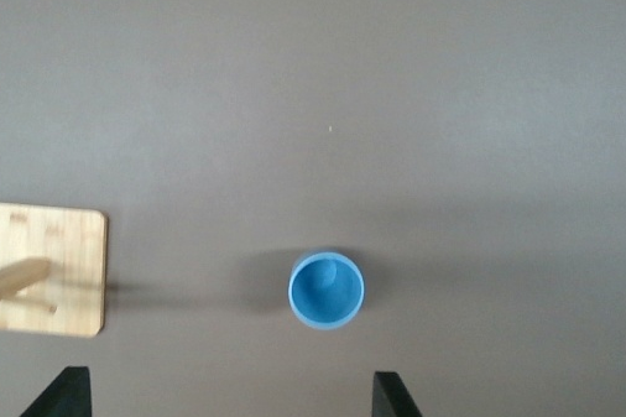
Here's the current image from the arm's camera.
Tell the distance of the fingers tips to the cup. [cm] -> Around 43.8 cm to the cup.
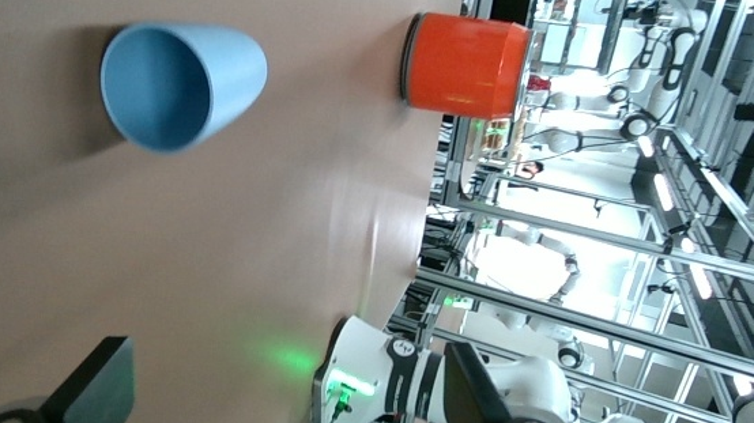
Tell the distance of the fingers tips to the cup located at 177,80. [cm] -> Around 24.8 cm to the cup located at 177,80.
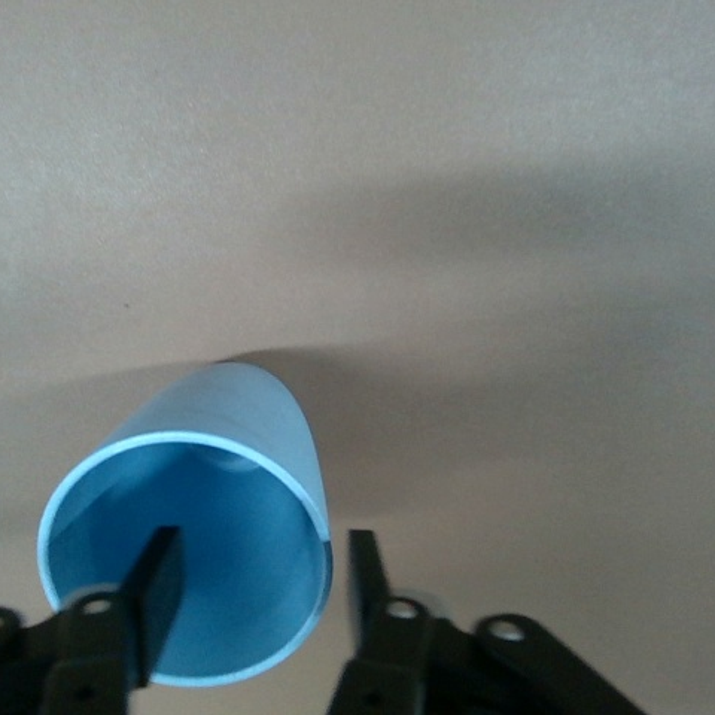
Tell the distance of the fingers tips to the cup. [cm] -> Around 10.0 cm to the cup.
